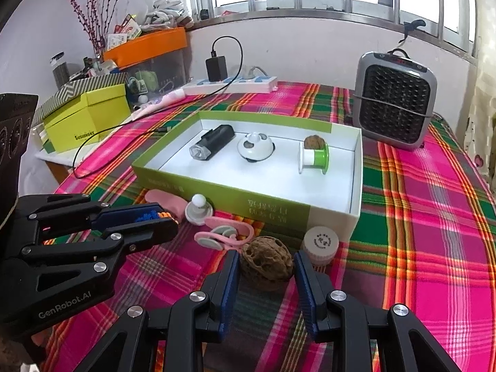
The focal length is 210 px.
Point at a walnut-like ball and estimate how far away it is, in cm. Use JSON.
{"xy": [267, 261], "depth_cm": 10.4}
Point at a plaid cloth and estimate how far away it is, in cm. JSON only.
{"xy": [429, 244], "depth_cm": 15.2}
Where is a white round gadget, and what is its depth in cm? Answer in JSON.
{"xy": [320, 242], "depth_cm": 14.8}
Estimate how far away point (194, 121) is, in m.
0.291
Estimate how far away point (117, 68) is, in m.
0.431
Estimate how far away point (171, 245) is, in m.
0.174
